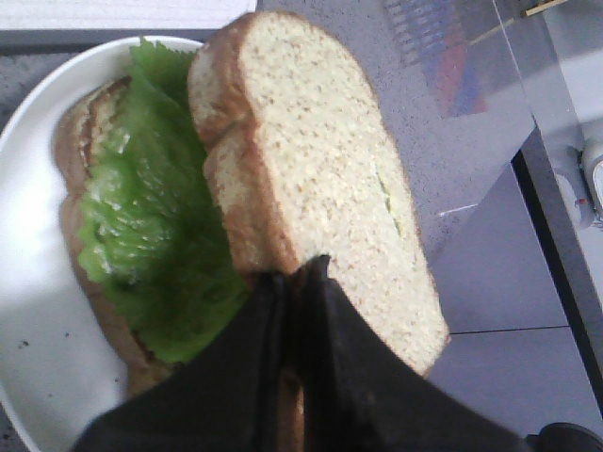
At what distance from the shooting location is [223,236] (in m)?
0.162

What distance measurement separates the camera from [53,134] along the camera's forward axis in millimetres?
152

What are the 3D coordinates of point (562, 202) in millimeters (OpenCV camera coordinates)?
(469, -4, 839)

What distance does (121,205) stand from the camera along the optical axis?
0.148 metres

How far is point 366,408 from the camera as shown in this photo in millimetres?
64

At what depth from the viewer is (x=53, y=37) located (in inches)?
6.38

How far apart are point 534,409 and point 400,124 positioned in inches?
34.16

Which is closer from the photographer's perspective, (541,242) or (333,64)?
(333,64)

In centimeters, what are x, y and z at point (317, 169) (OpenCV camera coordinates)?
(0.5, -1.1, 14.4)

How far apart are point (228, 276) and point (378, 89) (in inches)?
10.02

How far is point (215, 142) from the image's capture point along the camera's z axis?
0.127 metres

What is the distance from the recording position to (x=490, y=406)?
1020mm

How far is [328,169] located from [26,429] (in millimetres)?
108

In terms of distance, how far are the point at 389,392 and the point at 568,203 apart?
0.922 meters

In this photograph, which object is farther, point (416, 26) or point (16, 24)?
point (416, 26)

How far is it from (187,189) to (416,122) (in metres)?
0.298

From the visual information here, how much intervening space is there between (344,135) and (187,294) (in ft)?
0.249

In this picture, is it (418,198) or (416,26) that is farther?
(416,26)

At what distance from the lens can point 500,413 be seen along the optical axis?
3.327 ft

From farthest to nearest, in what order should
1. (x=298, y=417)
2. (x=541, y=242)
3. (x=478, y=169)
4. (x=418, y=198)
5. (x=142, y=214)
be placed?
(x=541, y=242) > (x=478, y=169) > (x=418, y=198) > (x=142, y=214) > (x=298, y=417)

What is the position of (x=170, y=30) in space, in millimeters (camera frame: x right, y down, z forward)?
(-59, -77, 206)

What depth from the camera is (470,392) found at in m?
1.032

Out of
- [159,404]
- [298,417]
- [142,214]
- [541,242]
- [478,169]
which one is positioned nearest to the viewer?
[159,404]
